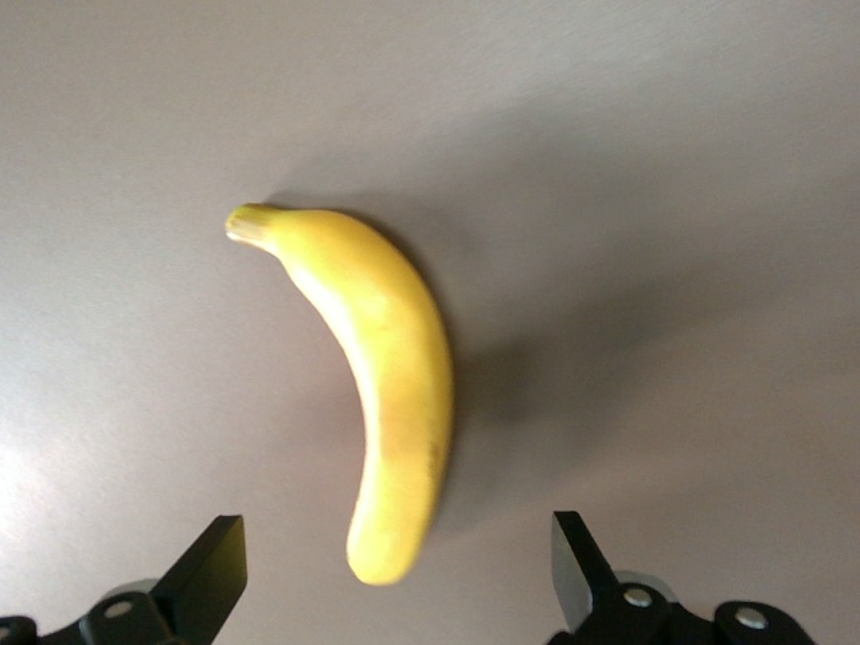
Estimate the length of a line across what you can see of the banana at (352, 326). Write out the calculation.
Actual span ≈ 14.9 cm
Edge pixels: (310, 209), (428, 531)
Apparent span = √((428 - 310)² + (531 - 209)²) = 343 px
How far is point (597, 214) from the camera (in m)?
0.192
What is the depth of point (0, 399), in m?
0.308
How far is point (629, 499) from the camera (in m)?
0.236
